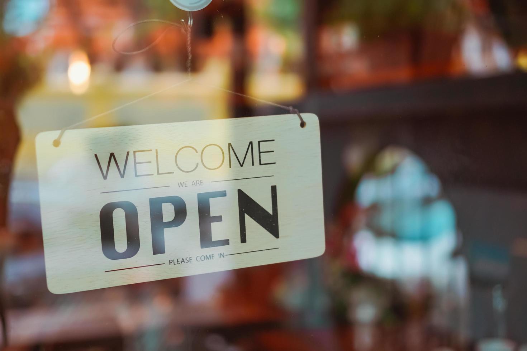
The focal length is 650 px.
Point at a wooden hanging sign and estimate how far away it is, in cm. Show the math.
Pixel: (179, 200)
Opposite edges: (42, 217), (320, 181)
Apparent span = √((320 − 42)² + (217 − 181)²) = 280 px
Actual span ≈ 24.5 cm
Distance from the camera = focal length × actual span ÷ apparent span = 650 × 24.5 ÷ 280 = 56.9 cm
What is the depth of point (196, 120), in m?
0.588
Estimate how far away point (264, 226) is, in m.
0.598
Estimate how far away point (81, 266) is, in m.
0.546
